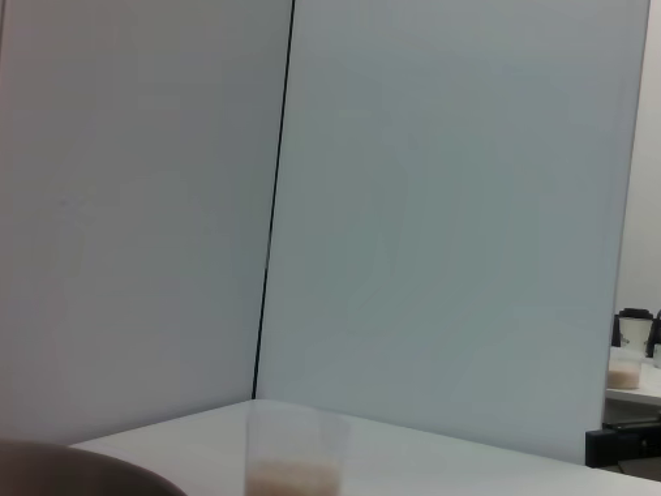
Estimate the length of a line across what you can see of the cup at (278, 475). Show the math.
True span ≈ 6.1 cm
Edge pixels: (245, 471), (341, 485)
Span in pixels = √((341 - 245)² + (485 - 471)²) = 97 px
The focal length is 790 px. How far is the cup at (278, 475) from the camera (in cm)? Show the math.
Depth = focal length × true span / span in pixels = 790 × 6.1 / 97 = 49.7 cm
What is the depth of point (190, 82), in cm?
78.5
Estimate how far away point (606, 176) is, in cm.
79.3
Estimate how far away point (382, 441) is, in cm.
80.3
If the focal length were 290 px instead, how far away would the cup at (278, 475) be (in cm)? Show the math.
Depth = focal length × true span / span in pixels = 290 × 6.1 / 97 = 18.2 cm
